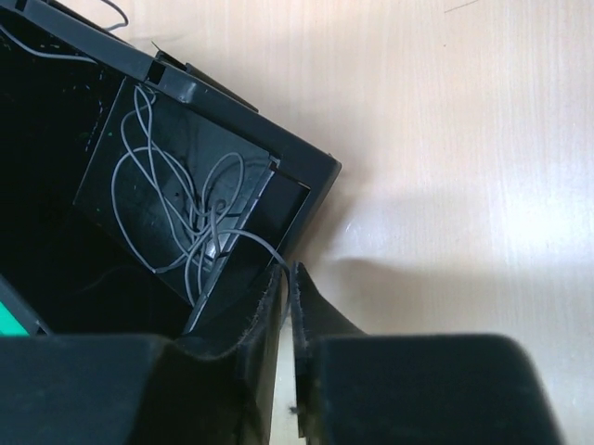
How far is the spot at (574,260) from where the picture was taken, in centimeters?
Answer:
The spot at (574,260) sits about 14.0 centimeters away.
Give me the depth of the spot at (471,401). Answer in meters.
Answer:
Looks like 0.030 meters.
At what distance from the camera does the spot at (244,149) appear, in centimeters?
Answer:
Somewhere near 19.6 centimeters.
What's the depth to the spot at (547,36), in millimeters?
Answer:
Estimated at 146 millimeters.
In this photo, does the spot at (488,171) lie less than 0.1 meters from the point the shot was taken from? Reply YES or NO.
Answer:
NO
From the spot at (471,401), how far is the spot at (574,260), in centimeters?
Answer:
Around 14.3 centimeters, point to point.
